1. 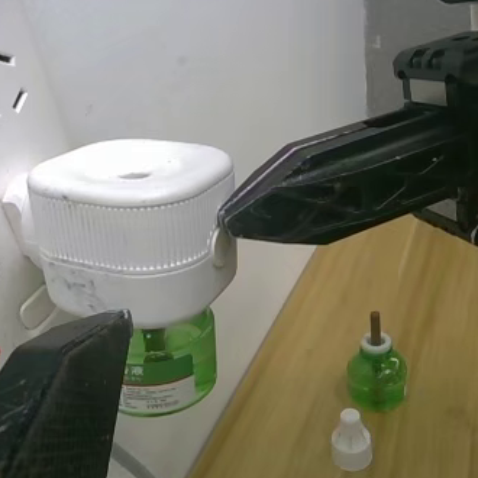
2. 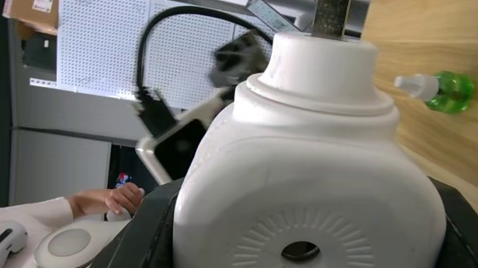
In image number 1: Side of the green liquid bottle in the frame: left.
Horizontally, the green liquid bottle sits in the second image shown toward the right.
